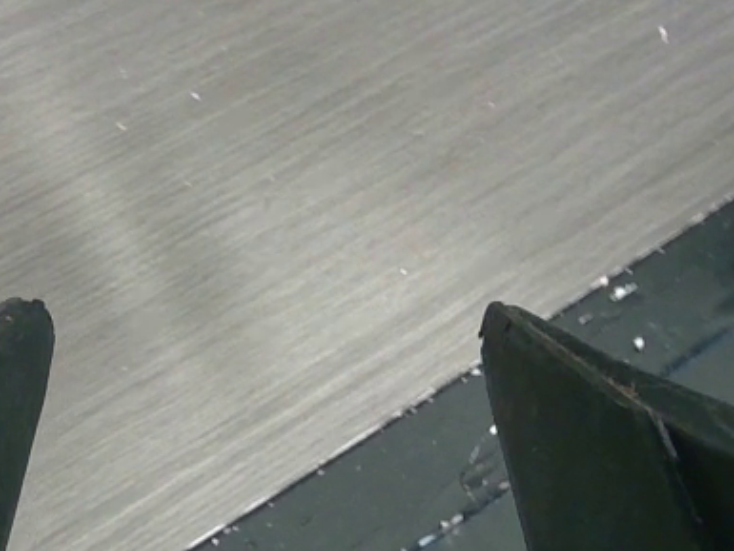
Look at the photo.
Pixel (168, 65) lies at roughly 0.310 m from the camera.
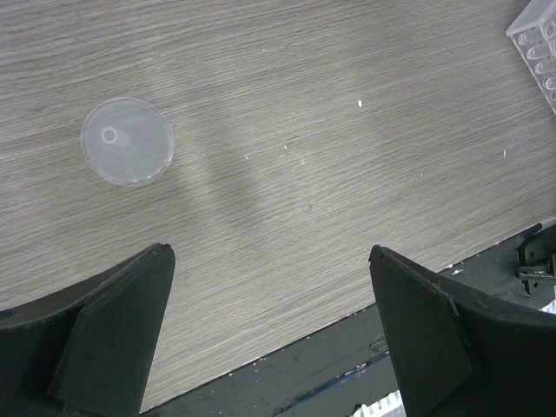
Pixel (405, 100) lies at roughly 0.317 m from the camera.
